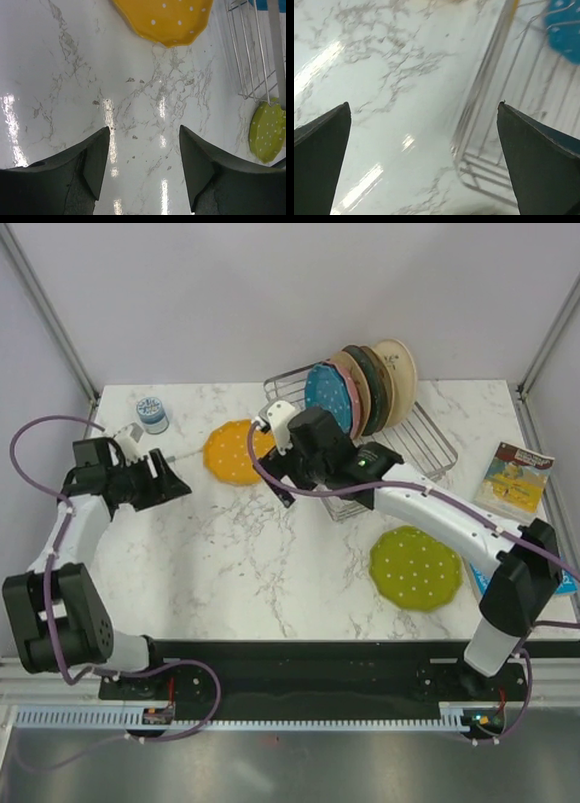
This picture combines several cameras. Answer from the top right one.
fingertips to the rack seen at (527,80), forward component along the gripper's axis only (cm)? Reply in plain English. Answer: Moving straight along its axis, the tool tip reaches the level of the rack seen at (527,80) after 15.6 centimetres.
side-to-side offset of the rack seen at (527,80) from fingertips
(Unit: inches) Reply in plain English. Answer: The left/right gap between the gripper fingers and the rack seen at (527,80) measures 5.9 inches right.
